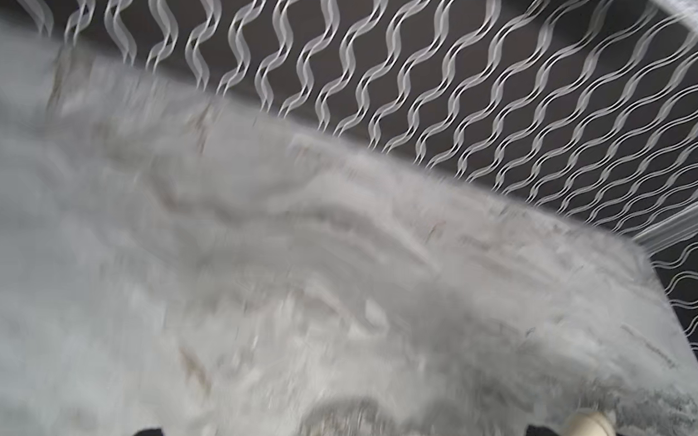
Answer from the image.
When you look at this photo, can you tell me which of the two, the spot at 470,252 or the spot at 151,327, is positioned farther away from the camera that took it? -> The spot at 470,252, I'd say.
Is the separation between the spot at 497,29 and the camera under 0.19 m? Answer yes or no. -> No
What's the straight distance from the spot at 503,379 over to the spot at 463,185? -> It's about 0.281 m.
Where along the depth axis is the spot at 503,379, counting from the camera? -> Somewhere near 0.433 m.
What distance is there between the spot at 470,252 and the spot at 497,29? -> ~0.261 m
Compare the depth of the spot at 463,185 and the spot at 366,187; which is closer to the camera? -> The spot at 366,187 is nearer the lens.
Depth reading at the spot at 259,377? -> I'd estimate 0.316 m.
